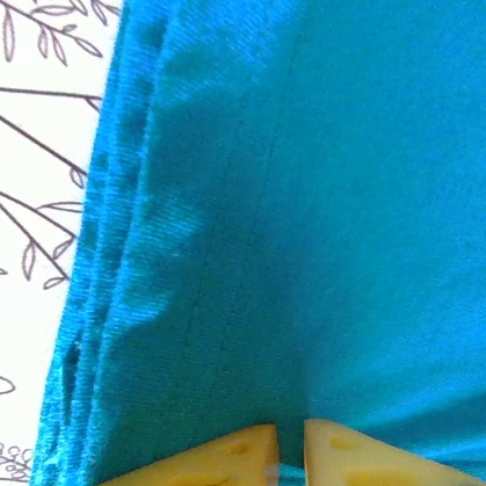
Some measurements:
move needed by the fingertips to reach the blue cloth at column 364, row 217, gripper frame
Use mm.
Right by 14 millimeters, up by 45 millimeters and forward by 11 millimeters
